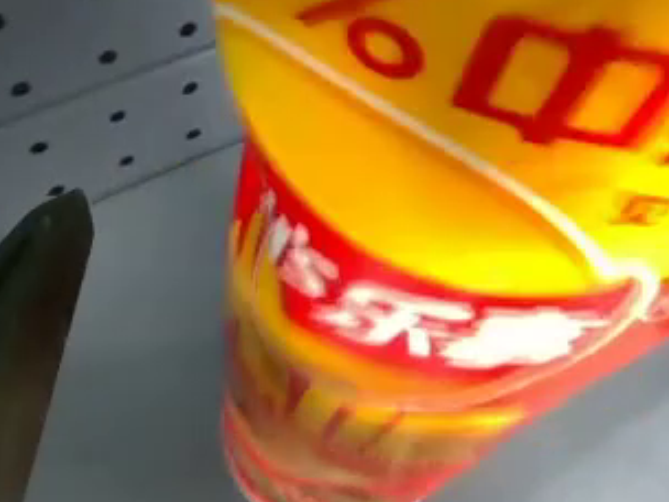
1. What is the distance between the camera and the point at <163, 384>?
Roughly 0.219 m
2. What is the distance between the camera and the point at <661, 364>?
Roughly 0.234 m
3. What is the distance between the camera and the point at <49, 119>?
Roughly 0.209 m
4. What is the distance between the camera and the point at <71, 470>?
Roughly 0.203 m
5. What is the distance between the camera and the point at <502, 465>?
Roughly 0.212 m
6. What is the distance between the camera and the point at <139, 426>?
Roughly 0.211 m
